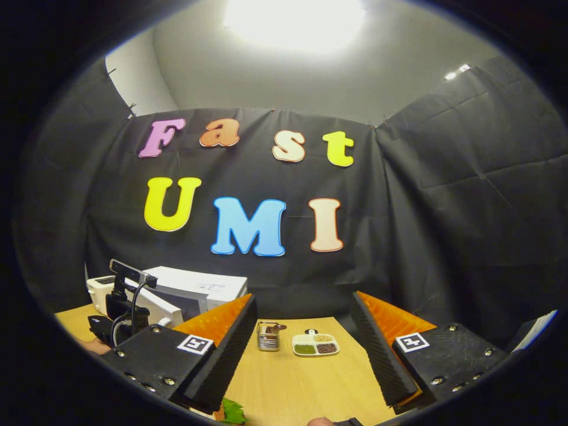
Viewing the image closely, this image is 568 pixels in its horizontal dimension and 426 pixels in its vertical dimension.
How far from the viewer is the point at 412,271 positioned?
2.210ft

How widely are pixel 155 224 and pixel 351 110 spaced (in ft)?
8.483

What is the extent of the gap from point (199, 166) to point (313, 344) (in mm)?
1039

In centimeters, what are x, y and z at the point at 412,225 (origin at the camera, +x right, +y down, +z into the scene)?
(60.7, 6.3, 74.3)

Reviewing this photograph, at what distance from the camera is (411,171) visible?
2.531ft

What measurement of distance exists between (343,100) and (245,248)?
233.8cm

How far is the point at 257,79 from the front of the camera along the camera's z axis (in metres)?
1.784

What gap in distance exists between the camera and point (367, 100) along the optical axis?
1854 mm

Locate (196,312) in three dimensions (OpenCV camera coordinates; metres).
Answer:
(-0.280, 0.340, 0.460)

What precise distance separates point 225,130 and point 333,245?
95.1 cm

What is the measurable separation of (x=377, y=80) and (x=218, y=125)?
1.935m

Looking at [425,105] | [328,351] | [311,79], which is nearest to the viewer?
[328,351]

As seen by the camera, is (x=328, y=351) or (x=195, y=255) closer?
(x=328, y=351)

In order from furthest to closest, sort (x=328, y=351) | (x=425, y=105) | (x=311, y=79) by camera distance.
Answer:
(x=311, y=79)
(x=425, y=105)
(x=328, y=351)

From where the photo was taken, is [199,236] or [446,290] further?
[199,236]

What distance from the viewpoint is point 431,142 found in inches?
24.74

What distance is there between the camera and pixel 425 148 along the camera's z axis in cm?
67.5

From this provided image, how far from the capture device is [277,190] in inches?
37.17

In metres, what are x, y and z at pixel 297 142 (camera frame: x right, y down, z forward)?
(0.073, -0.470, 1.033)

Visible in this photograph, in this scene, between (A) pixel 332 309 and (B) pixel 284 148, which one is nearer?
(A) pixel 332 309

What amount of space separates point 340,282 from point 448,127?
1.005 m

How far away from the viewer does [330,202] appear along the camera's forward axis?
37.86 inches

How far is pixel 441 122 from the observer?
0.546m
